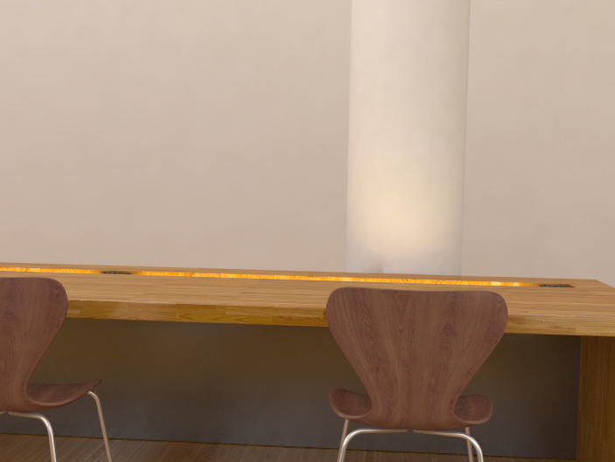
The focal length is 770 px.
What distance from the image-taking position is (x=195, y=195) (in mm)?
4484

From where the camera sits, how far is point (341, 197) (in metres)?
4.41

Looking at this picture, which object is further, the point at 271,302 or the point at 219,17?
the point at 219,17

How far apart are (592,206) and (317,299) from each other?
2.76 meters

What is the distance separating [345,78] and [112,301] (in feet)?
8.93

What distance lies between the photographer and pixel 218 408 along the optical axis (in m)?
2.68

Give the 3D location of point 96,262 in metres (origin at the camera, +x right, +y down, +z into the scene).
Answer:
(-1.24, 0.18, 4.57)

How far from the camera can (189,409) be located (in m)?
2.69

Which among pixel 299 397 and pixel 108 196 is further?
pixel 108 196

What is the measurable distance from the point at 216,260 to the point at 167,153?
0.68 meters

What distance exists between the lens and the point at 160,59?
4.45 m

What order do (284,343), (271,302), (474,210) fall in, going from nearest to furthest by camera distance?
(271,302), (284,343), (474,210)

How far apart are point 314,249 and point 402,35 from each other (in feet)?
6.57

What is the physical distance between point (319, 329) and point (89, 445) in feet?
2.90

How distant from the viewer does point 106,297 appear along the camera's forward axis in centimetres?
199

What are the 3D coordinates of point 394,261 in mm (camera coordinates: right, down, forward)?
(301, 105, 2659)

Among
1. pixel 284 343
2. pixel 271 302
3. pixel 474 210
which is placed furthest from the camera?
pixel 474 210

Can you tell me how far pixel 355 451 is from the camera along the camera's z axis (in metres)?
2.64

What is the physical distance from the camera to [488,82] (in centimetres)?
429

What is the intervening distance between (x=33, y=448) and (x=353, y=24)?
1.83 meters

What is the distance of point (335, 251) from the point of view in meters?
4.43

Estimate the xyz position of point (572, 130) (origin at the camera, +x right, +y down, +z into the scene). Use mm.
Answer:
(1469, -555, 4263)
